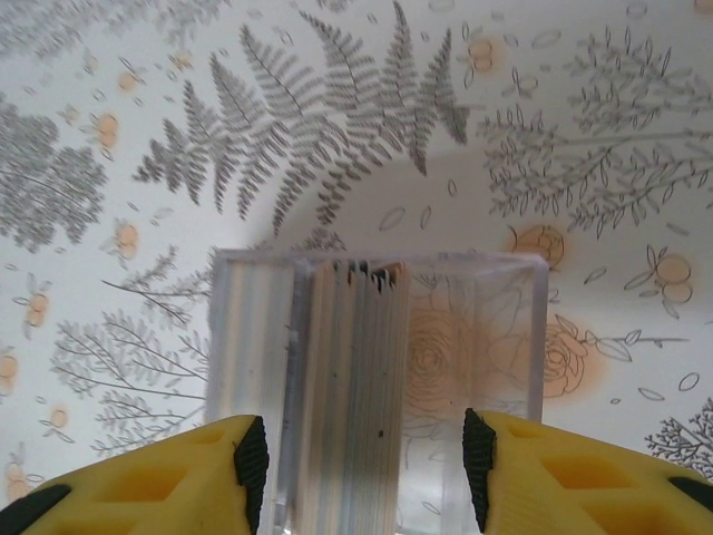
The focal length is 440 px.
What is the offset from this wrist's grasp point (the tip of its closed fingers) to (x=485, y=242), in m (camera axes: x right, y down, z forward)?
(0.046, -0.045, 0.072)

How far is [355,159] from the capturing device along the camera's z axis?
18.2 cm

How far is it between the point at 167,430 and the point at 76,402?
0.053m

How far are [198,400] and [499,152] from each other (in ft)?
0.534

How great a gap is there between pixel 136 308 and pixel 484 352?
157 mm

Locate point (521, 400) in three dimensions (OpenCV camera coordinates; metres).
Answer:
(0.059, 0.048, 0.156)

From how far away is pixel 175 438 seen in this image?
0.255ft

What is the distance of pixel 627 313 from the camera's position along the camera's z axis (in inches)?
5.92

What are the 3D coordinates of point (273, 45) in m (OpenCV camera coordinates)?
(-0.040, -0.102, 0.198)

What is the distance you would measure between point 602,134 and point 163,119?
0.193m

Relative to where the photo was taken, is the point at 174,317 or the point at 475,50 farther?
the point at 174,317

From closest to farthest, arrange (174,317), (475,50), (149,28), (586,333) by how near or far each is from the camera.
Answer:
(586,333)
(475,50)
(174,317)
(149,28)

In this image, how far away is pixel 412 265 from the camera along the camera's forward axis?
0.171 metres

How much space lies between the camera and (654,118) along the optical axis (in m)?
0.154

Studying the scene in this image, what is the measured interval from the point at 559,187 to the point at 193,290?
15.8 cm

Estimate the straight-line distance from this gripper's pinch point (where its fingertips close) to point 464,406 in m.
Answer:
0.079

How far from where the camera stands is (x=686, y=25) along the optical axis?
155 mm

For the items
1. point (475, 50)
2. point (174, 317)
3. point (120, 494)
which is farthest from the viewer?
point (174, 317)

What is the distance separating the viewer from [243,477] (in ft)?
0.252

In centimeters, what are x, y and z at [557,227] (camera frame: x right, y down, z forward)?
(7.3, -1.4, 15.9)

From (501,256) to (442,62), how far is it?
0.083 m

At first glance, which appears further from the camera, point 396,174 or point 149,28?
point 149,28

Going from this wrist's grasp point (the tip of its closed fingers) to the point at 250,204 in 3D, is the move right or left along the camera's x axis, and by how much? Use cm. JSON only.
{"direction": "left", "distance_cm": 5.0}

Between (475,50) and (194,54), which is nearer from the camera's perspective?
(475,50)

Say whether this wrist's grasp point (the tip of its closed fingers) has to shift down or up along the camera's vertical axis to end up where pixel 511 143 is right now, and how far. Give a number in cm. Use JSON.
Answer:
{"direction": "up", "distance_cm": 8.3}

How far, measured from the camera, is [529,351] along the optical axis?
157mm

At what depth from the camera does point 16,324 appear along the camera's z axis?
0.221 m
